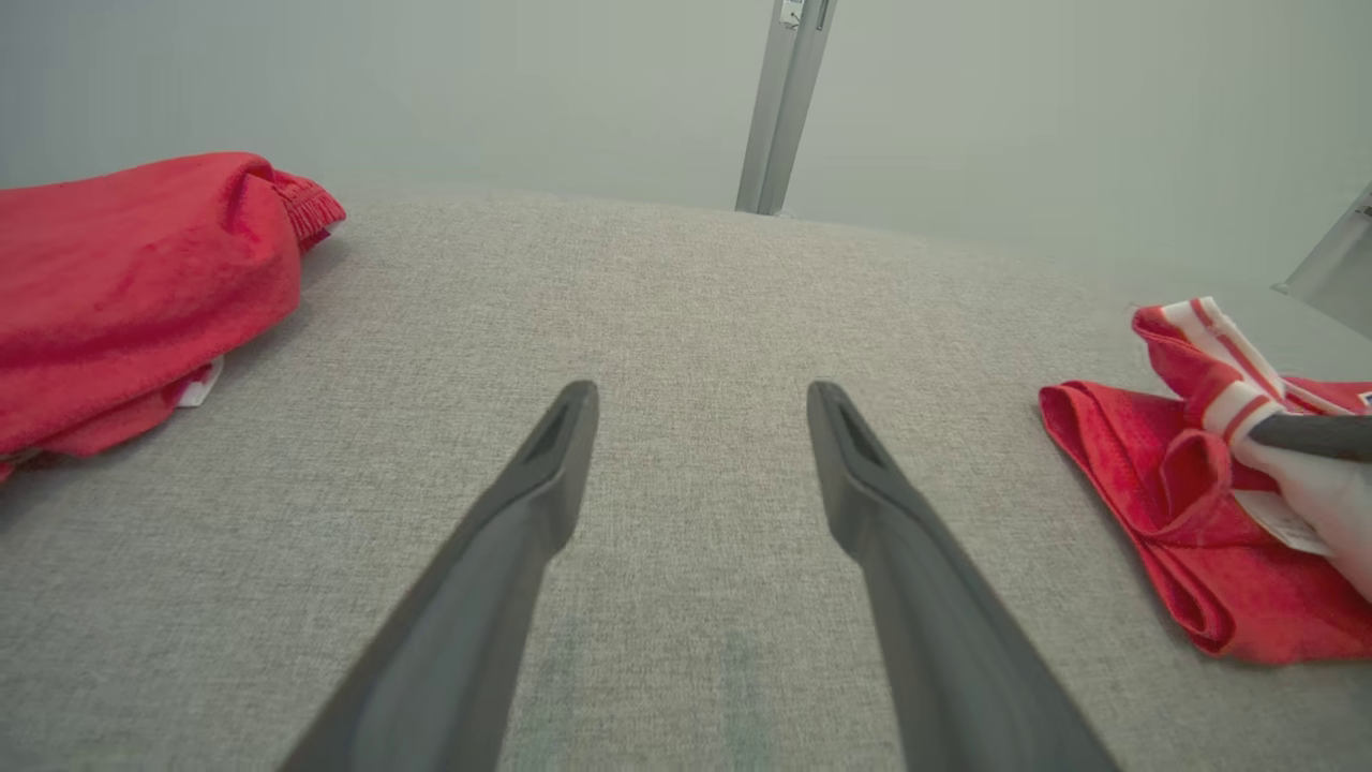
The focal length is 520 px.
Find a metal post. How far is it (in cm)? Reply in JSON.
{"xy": [788, 95], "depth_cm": 64.8}
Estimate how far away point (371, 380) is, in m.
0.20
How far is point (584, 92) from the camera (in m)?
0.62
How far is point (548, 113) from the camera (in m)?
0.63
